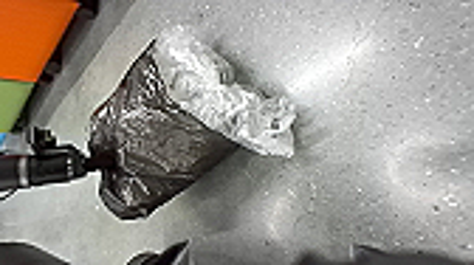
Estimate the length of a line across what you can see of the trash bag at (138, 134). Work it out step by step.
Physical size ~ 22.7 cm
Edges: (110, 100), (183, 190)
Apparent size = sqrt((183 - 110)**2 + (190 - 100)**2) = 116 px
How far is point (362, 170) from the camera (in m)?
0.407
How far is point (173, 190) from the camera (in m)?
0.515
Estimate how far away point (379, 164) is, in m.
0.392
